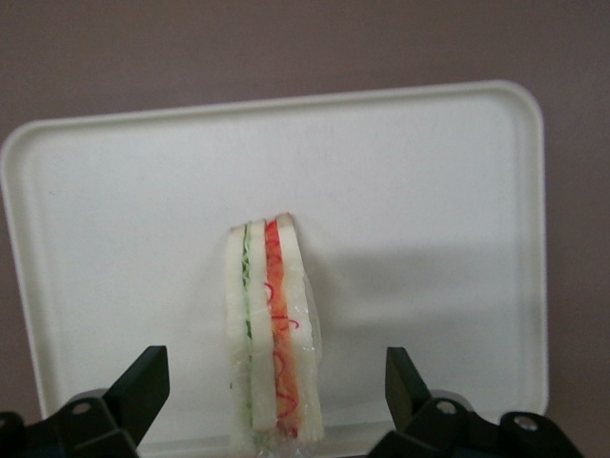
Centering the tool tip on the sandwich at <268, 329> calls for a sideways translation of 1.0 cm left.
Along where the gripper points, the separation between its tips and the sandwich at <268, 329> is 4.9 cm.
